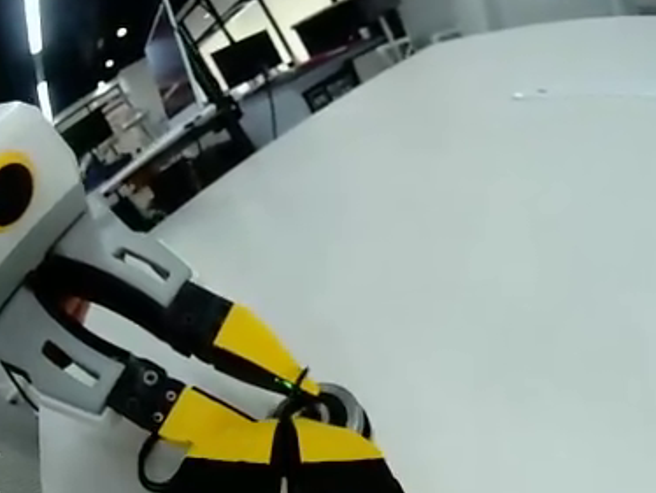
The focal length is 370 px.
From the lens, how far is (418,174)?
0.313m

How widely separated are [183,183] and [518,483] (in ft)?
10.277

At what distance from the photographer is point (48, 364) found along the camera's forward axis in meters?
0.101

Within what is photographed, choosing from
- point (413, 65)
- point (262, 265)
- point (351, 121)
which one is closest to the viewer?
point (262, 265)

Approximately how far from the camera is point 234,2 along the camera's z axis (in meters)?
3.454

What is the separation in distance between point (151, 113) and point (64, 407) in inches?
177.68

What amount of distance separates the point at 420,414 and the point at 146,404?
0.106 metres

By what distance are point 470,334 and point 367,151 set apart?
28.9 cm

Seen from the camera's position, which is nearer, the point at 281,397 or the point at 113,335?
the point at 281,397

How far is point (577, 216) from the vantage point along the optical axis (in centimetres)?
18.5

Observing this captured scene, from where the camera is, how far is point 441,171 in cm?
30.3

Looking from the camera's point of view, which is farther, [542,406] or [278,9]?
[278,9]

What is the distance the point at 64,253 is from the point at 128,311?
0.125 ft

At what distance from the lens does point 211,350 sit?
13.9 cm

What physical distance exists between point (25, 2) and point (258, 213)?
3000mm

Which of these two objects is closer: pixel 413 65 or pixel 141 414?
pixel 141 414

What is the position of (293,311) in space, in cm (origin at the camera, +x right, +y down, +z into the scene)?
(-2.1, 4.1, 23.2)

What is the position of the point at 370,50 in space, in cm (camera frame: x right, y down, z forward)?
(29.0, -119.0, 203.7)

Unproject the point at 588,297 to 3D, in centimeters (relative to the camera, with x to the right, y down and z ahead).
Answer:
(12.4, 2.4, 14.3)

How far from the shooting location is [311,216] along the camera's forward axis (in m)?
0.333

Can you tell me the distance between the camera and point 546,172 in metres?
0.234

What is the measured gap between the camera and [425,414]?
13.8 cm

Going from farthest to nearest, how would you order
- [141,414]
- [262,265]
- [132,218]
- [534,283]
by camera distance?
1. [132,218]
2. [262,265]
3. [534,283]
4. [141,414]
